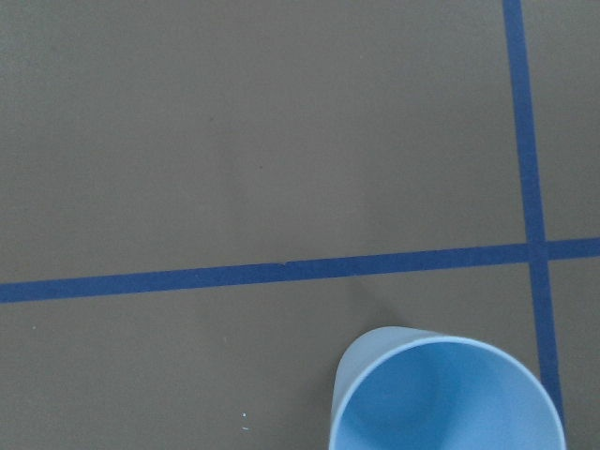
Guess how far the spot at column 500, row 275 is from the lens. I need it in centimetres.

22.8

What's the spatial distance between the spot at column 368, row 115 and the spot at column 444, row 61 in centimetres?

5.0

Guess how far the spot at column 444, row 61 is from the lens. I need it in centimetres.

23.0

